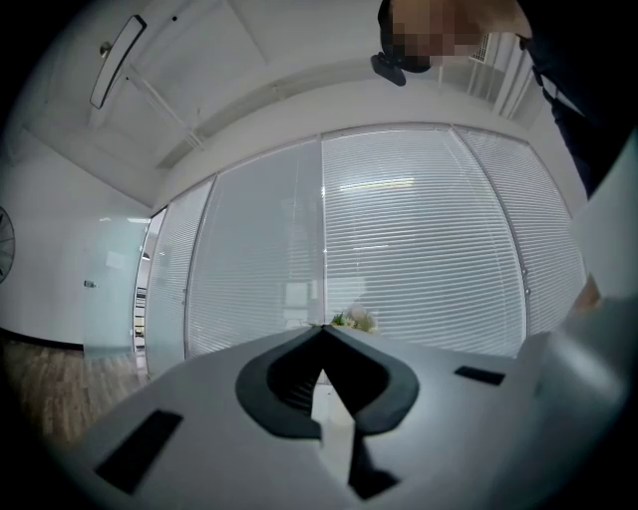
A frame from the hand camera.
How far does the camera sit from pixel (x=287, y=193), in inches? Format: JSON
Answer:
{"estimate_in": 32.5}
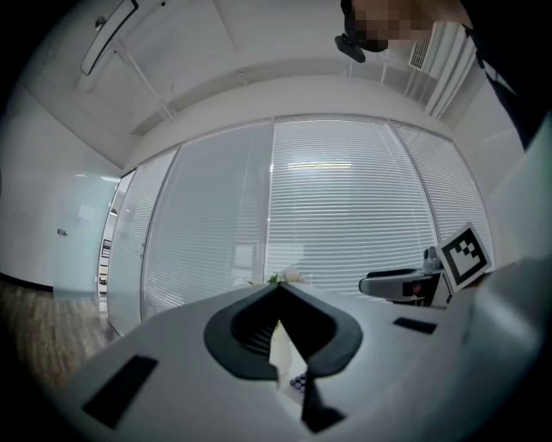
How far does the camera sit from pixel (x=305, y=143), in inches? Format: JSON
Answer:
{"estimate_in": 29.8}
